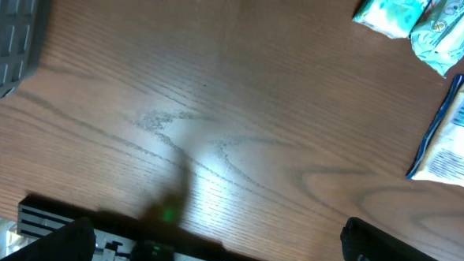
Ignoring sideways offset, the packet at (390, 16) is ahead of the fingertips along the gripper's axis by 20.0 centimeters.
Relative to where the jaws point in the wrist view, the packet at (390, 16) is 7.4 centimeters up.
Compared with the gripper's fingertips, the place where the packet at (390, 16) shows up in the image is higher.
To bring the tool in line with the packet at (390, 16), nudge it right.
